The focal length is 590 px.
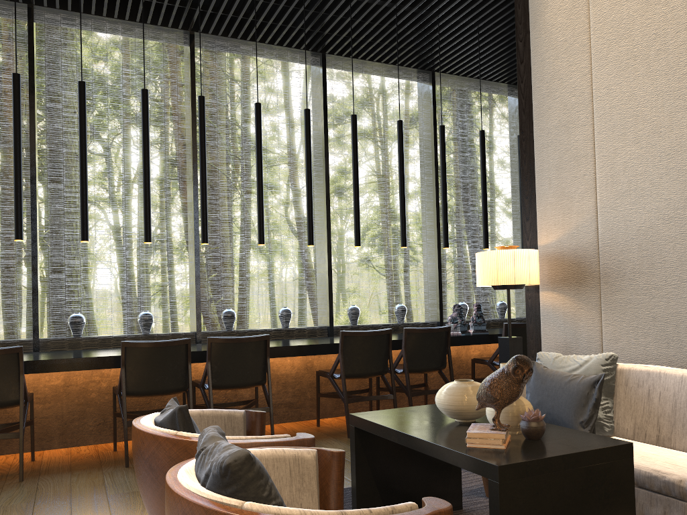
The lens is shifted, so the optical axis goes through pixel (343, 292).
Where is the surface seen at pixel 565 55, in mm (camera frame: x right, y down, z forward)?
(1326, -1416, 3552)

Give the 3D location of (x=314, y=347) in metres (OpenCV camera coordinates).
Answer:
(-0.25, 0.46, 5.02)

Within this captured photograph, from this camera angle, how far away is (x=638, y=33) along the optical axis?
10.2ft

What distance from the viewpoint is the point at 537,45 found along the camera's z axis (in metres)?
3.76

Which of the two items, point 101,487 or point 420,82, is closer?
point 101,487

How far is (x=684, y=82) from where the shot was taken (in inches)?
113

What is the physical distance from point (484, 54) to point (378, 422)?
19.0 ft

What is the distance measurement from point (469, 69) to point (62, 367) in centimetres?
583

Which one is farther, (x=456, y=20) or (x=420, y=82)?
(x=420, y=82)

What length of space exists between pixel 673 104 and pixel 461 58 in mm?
4546

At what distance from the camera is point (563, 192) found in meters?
3.58

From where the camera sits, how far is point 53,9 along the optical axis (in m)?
5.67

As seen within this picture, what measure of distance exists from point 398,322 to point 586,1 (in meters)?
4.47

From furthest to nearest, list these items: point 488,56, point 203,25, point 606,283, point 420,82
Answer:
point 420,82
point 488,56
point 203,25
point 606,283

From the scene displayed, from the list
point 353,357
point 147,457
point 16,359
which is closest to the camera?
point 147,457

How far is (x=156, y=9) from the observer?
6048 mm

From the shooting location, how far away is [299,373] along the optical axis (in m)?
5.32

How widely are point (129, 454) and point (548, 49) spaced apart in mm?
3894

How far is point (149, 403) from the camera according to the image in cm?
477

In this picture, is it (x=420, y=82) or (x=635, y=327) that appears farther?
(x=420, y=82)

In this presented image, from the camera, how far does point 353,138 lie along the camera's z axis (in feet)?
18.5

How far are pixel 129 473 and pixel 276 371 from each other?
1719 millimetres

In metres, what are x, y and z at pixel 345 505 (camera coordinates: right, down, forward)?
(0.01, 1.08, 3.01)
